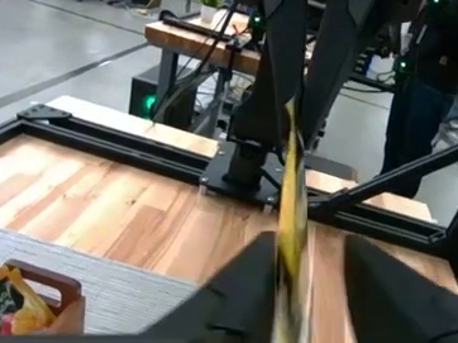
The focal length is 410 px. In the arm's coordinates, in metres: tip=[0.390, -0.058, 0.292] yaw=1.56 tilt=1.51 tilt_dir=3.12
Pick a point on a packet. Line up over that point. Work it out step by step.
Packet: at (290, 205)
Spot straight below the gripper: below the picture
Gap right in the picture ~ -0.011 m
Gap up in the picture ~ 0.003 m
Picture right, in the arm's axes = (cos(yaw), sin(yaw)) = (cos(1.56), sin(1.56)) = (0.011, 1.000)
Picture up, in the arm's axes = (-sin(yaw), cos(yaw)) = (-1.000, 0.011)
Move = gap right * picture right + gap up * picture up = -0.011 * (0.011, 1.000) + 0.003 * (-1.000, 0.011) = (-0.003, -0.011) m
New position = tip + move = (0.390, -0.058) + (-0.003, -0.011) = (0.387, -0.069) m
Distance to move = sqrt((-0.003)**2 + (-0.011)**2) = 0.011 m
Lined up before moving (within 0.02 m)? 0.011 < 0.02, so yes
